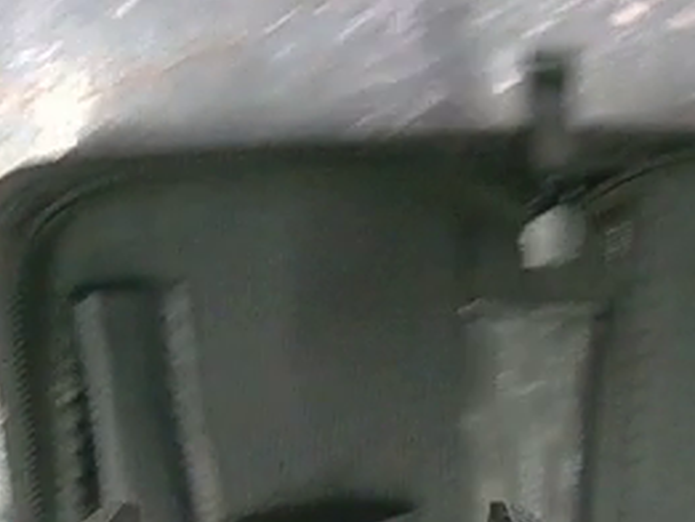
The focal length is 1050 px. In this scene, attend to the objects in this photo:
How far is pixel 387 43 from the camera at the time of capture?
0.204 m

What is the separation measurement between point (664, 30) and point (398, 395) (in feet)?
0.282

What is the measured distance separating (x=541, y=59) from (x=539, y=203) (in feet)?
0.098

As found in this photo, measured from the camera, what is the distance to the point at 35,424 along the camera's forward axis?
209 mm

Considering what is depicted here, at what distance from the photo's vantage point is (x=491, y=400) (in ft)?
0.690

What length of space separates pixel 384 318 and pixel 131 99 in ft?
0.215

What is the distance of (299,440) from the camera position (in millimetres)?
217

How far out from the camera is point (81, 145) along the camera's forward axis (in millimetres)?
210

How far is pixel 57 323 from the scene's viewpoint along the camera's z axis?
205 millimetres

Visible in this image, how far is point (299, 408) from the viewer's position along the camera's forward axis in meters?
0.215

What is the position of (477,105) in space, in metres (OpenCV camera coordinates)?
(0.025, -0.029, 0.206)

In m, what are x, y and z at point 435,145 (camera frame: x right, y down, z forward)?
(0.017, -0.022, 0.207)

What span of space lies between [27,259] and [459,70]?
9.0cm

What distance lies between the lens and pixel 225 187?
19.3 cm

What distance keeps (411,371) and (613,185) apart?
53mm

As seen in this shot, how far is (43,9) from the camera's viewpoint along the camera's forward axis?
0.205 m

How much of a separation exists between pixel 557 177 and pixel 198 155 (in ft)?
0.226

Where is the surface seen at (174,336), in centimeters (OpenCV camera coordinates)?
(-3.5, 1.5, 20.8)
